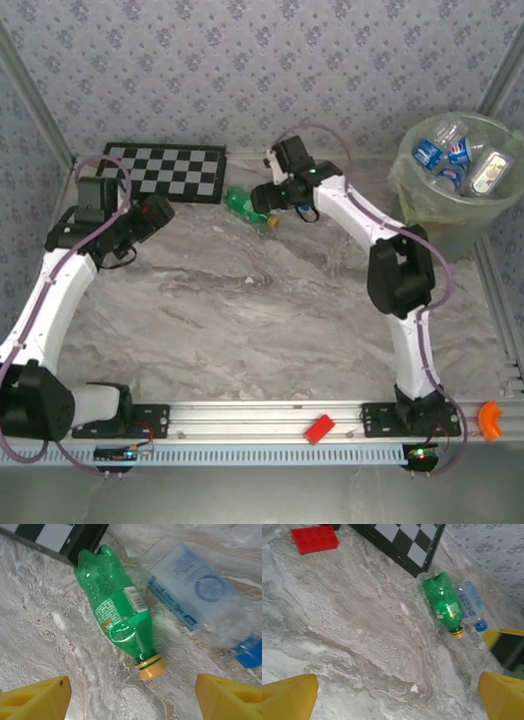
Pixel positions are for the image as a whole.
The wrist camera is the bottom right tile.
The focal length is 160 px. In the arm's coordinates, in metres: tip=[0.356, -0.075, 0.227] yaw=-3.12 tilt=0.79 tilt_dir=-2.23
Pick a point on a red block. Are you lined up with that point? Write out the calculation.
Red block: pixel (315, 539)
Where the gripper would land if lowered straight down: (330, 657)
Offset right in the picture ≈ -0.038 m
Offset up in the picture ≈ 0.188 m
Picture right, in the arm's axes = (cos(yaw), sin(yaw)) = (cos(-3.12), sin(-3.12)) = (-1.000, -0.022)
Picture up, in the arm's axes = (-sin(yaw), cos(yaw)) = (0.022, -1.000)
Move = offset right * picture right + offset up * picture up = -0.038 * (-1.000, -0.022) + 0.188 * (0.022, -1.000) = (0.042, -0.187) m
Goal = tip + move = (0.356, -0.075) + (0.042, -0.187) = (0.398, -0.262) m
Length of the move = sqrt(0.042^2 + (-0.187)^2) = 0.192 m
Lined up (within 0.02 m)? 0.192 >= 0.02, so no
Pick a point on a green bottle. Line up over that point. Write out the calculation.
Green bottle: pixel (444, 603)
Where the gripper would land if lowered straight down: (330, 657)
Offset right in the picture ≈ 0.222 m
Offset up in the picture ≈ 0.111 m
Picture right, in the arm's axes = (cos(yaw), sin(yaw)) = (cos(-3.12), sin(-3.12)) = (-1.000, -0.022)
Picture up, in the arm's axes = (-sin(yaw), cos(yaw)) = (0.022, -1.000)
Move = offset right * picture right + offset up * picture up = 0.222 * (-1.000, -0.022) + 0.111 * (0.022, -1.000) = (-0.220, -0.116) m
Goal = tip + move = (0.356, -0.075) + (-0.220, -0.116) = (0.136, -0.191) m
Length of the move = sqrt((-0.220)^2 + (-0.116)^2) = 0.249 m
Lined up already (within 0.02 m)? 0.249 >= 0.02, so no
